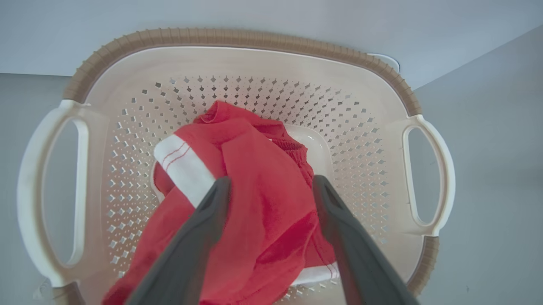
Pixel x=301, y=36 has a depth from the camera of 21 centimeters.
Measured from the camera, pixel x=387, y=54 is 25 centimeters away.
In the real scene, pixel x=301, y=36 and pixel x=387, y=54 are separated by 12 centimeters, point to point.
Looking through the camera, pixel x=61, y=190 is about 24 centimeters away.
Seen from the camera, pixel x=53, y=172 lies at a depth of 24 centimeters.
